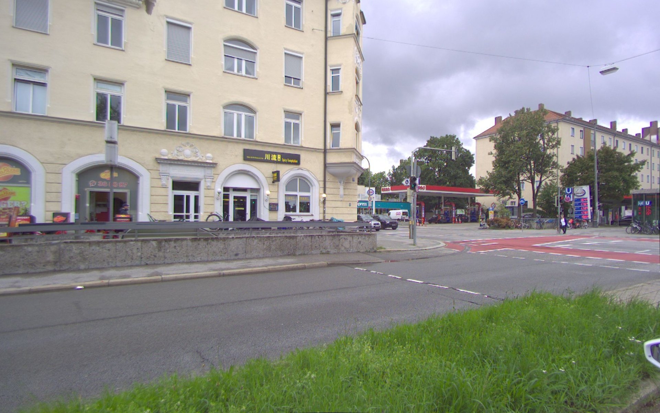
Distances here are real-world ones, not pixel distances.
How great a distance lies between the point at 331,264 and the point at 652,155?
97843mm

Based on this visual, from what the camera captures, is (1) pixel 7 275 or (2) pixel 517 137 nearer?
(1) pixel 7 275

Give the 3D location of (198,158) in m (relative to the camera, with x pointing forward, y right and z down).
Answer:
(17.91, -7.09, -2.55)

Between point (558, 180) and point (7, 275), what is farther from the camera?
point (558, 180)

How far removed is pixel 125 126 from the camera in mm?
16212

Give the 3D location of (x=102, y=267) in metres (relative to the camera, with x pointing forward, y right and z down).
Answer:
(8.60, -5.85, 1.42)

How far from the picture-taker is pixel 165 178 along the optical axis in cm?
1713

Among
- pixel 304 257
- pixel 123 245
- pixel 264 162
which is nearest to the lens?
pixel 123 245

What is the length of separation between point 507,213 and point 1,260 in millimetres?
38568

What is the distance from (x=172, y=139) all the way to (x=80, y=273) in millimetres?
10717

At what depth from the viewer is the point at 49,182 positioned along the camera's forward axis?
14814 millimetres

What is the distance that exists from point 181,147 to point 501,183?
3435cm

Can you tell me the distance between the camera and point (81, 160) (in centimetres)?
1539

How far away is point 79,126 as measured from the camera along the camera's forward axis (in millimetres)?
15341

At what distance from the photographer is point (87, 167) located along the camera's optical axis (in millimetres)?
15788

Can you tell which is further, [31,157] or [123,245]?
[31,157]

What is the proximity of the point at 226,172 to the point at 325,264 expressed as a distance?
10824 millimetres

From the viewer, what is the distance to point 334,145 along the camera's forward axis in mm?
21799

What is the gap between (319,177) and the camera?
21.7 metres

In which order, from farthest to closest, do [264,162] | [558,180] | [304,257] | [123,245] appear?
[558,180] → [264,162] → [304,257] → [123,245]

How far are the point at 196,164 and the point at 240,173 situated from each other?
244cm

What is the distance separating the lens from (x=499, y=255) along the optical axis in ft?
40.6

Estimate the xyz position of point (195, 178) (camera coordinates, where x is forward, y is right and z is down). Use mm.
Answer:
(18126, -7332, -1567)
